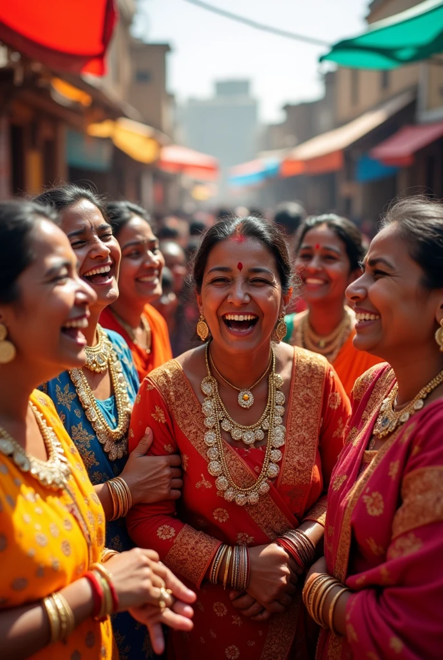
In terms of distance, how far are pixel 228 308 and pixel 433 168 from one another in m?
11.8

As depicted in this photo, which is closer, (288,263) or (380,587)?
(380,587)

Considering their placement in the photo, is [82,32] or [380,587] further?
[82,32]

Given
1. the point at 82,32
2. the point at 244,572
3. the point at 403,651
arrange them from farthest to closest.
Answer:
the point at 82,32 → the point at 244,572 → the point at 403,651

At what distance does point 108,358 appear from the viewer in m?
2.52

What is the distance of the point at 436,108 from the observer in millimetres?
14109

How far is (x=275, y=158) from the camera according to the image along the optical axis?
27.7 meters

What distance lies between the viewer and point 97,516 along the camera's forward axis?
5.85ft

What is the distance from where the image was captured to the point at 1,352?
1537mm

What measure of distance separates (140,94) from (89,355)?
1105 inches

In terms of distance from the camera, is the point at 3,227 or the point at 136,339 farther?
the point at 136,339

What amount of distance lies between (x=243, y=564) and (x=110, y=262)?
4.25ft

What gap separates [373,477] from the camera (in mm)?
1693

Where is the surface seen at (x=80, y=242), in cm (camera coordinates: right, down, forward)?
(-55, -34, 245)

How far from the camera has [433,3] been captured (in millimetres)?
4637

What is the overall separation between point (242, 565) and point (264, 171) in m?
19.8

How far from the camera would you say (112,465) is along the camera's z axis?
230 centimetres

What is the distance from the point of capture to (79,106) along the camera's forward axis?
941 cm

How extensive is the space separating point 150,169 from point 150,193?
3.59 m

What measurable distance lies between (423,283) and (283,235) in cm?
87

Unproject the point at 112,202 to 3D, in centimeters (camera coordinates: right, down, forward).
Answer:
(-62, -73, 357)

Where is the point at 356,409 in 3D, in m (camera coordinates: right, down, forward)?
(0.44, 0.26, 2.06)

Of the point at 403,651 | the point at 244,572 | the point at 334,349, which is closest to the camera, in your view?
the point at 403,651
